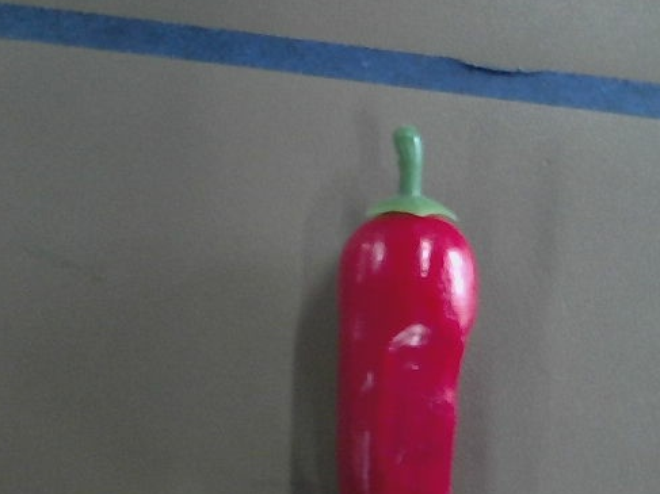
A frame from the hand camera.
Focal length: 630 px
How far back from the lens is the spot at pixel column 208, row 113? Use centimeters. 17 cm
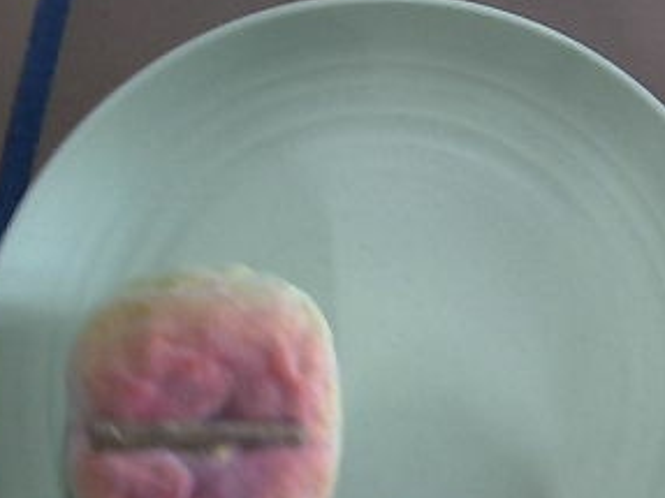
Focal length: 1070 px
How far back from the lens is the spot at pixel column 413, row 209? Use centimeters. 32 cm
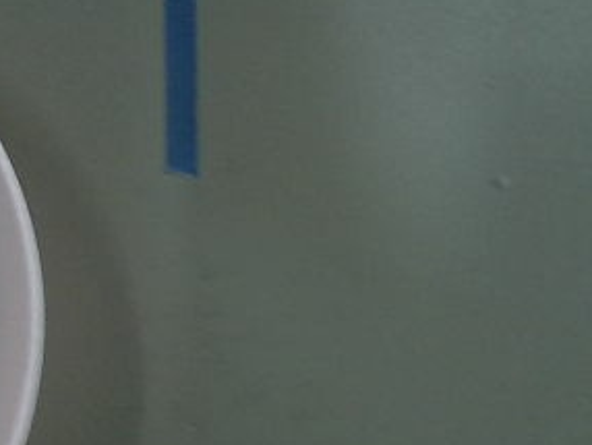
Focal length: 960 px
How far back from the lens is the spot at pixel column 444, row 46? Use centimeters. 32 cm
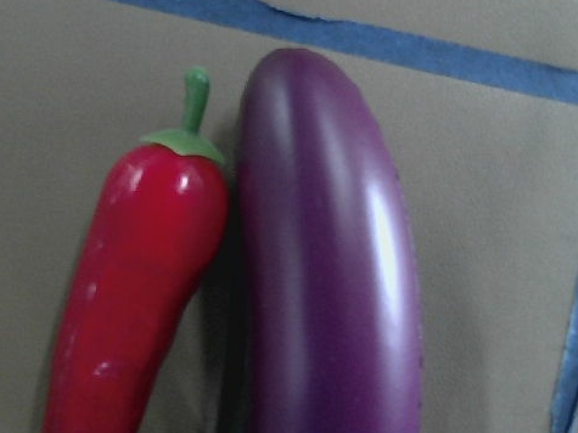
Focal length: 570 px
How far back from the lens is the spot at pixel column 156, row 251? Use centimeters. 14 cm
